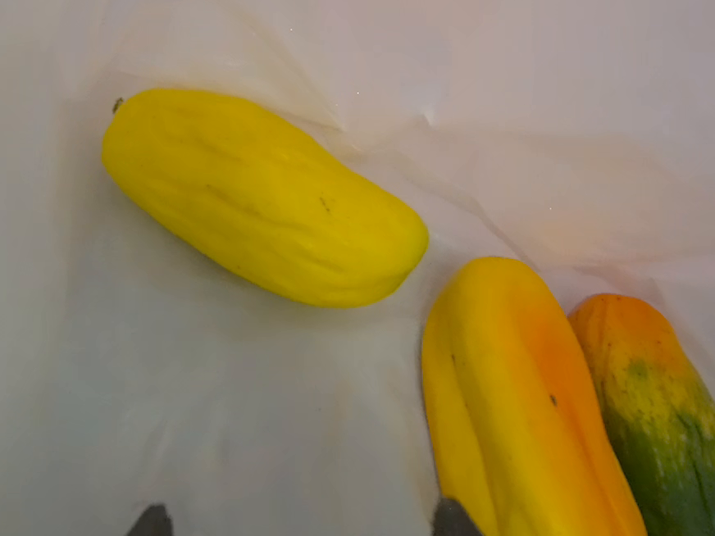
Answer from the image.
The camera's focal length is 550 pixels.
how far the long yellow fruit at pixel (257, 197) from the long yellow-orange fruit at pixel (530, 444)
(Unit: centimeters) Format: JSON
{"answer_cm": 11.2}
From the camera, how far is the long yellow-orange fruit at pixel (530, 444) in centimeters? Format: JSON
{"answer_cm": 17.6}
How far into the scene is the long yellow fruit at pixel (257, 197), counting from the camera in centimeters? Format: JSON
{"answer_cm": 18.8}
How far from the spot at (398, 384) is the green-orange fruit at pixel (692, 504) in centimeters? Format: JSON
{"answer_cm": 9.7}
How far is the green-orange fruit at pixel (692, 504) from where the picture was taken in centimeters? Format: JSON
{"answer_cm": 19.2}
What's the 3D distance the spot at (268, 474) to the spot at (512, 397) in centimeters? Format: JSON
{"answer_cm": 8.1}
